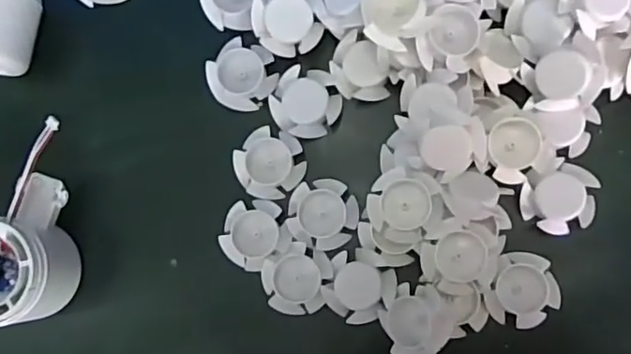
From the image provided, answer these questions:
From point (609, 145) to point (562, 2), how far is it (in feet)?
0.276

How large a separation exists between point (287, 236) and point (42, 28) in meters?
0.198

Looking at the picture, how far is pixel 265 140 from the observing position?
0.339 meters

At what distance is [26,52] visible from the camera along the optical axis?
1.166ft

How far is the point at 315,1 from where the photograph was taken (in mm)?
332

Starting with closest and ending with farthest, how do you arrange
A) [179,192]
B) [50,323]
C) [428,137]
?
[428,137] < [50,323] < [179,192]

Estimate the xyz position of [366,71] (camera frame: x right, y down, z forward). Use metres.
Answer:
(0.029, -0.061, 0.338)

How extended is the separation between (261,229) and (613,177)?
202 millimetres

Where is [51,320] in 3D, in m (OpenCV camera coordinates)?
(-0.154, 0.084, 0.333)

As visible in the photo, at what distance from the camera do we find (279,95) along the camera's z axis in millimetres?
344

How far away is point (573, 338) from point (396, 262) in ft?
0.353

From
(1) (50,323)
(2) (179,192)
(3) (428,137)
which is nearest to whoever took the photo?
(3) (428,137)

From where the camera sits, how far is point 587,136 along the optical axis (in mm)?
324

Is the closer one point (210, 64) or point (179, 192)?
point (210, 64)

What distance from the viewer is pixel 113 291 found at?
1.138 feet

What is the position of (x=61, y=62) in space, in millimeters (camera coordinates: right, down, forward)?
(-162, -73, 376)

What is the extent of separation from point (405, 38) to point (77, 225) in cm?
22.1

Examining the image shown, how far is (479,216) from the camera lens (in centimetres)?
30.9

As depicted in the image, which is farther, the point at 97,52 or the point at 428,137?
the point at 97,52

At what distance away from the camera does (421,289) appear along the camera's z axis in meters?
0.314

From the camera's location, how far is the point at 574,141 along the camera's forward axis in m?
0.322

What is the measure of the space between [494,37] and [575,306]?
0.157 metres
